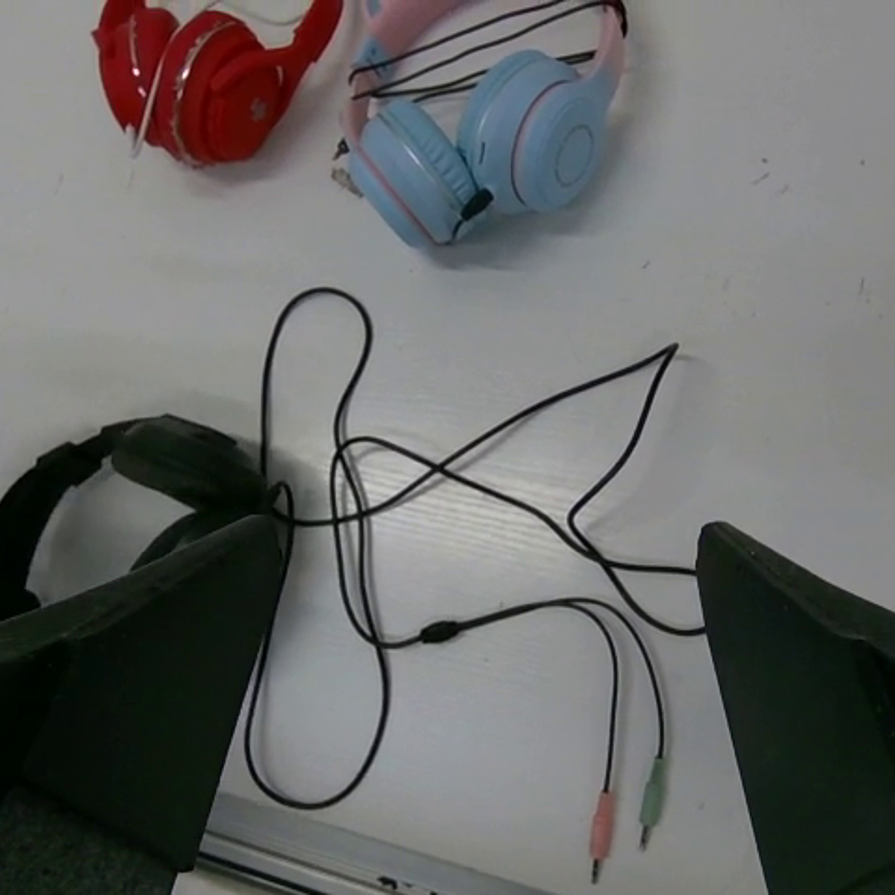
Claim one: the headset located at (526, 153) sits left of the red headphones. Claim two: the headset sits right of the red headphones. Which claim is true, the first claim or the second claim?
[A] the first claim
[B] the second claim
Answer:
B
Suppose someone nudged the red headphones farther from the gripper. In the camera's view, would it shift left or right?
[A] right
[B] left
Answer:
B
